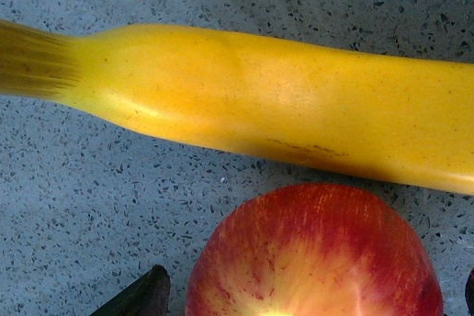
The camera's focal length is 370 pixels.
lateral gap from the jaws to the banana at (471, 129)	Right: 4.3 cm.
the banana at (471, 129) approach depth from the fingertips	1.8 cm.
